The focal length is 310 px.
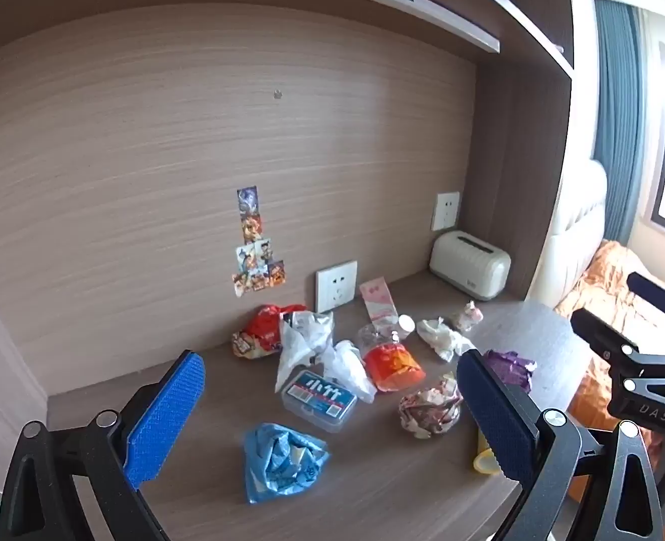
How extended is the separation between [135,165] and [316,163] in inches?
9.71

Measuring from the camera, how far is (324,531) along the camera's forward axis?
22.9 centimetres

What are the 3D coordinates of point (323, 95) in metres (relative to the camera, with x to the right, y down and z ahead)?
(-0.012, -0.241, 0.380)

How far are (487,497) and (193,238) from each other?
47.9 cm

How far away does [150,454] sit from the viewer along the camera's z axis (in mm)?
66

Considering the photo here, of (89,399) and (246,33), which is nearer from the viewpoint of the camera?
(246,33)

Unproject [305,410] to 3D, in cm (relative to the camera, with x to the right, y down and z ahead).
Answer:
(-3.2, 16.8, 34.4)

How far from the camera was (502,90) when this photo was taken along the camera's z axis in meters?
0.496

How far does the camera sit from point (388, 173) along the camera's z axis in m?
0.508

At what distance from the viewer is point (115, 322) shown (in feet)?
1.119

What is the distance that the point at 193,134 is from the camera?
1.016ft

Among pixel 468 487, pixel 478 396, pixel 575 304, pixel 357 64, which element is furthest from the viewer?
pixel 575 304

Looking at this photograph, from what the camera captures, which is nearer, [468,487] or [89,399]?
[468,487]

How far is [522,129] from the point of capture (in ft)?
1.626

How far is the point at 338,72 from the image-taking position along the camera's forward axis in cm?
37.4

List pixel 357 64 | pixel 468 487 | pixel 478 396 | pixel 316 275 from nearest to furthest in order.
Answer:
pixel 478 396 → pixel 468 487 → pixel 357 64 → pixel 316 275

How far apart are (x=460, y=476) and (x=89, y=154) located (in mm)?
555

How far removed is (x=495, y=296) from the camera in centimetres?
60.2

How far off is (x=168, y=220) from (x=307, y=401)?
276mm

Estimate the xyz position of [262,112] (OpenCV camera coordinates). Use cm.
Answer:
(-8.7, -19.8, 34.6)

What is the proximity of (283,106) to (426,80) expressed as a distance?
289mm

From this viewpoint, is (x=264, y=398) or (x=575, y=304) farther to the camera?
(x=575, y=304)

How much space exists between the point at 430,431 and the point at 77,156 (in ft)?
1.656
